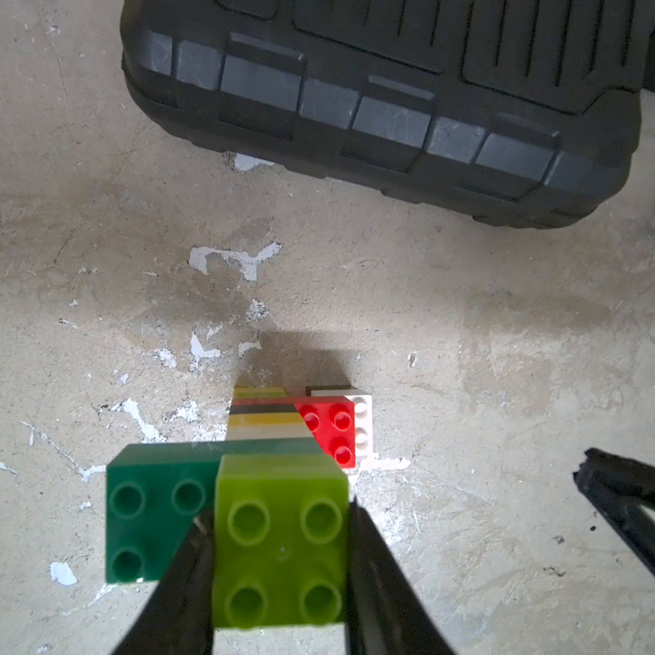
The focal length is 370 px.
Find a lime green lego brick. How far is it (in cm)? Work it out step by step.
Pixel: (280, 567)
Edge pixels: (215, 539), (346, 543)
Size in the image = sqrt((346 - 215)**2 + (543 - 539)**2) = 131 px
True size ~ 2.9 cm
Distance = focal length * true size / size in the image = 370 * 2.9 / 131 = 8.2 cm
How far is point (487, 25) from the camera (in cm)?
18.2
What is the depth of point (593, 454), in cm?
12.7
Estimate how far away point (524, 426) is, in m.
0.262
